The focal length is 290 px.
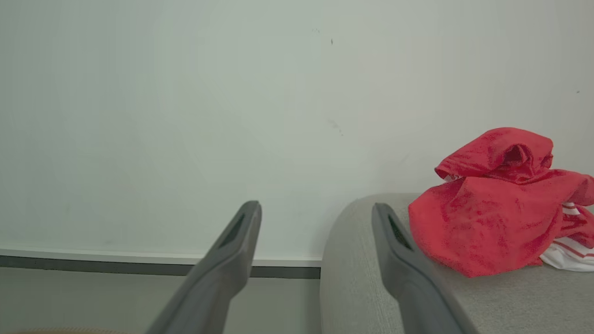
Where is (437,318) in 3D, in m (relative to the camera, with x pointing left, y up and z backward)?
(-0.032, -0.034, -0.058)

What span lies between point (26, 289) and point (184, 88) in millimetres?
664

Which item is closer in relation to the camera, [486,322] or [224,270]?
[224,270]

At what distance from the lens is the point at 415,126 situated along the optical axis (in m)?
0.608

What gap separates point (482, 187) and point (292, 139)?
402 millimetres

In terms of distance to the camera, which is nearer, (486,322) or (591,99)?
(486,322)

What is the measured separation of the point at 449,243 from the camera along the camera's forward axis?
0.294 metres

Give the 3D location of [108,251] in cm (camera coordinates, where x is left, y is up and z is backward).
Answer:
(49.5, -22.4, -75.7)

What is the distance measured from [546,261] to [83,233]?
944mm

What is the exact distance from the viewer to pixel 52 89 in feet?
1.999

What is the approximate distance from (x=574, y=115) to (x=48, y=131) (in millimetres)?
1157

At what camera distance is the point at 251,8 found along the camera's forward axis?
0.547 m

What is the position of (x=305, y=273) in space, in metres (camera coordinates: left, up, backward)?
(-0.023, -0.293, -0.758)

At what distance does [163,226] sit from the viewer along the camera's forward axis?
2.374 ft

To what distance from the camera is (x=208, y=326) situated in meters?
0.068

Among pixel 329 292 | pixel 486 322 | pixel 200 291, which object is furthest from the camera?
pixel 329 292

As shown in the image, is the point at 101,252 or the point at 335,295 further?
the point at 101,252

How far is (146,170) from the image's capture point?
669 mm

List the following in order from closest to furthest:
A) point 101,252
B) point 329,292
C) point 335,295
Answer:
point 335,295, point 329,292, point 101,252

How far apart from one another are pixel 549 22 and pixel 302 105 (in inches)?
20.26

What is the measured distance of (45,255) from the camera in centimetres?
75.5

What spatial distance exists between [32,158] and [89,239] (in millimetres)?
226

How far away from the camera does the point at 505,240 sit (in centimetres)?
25.6
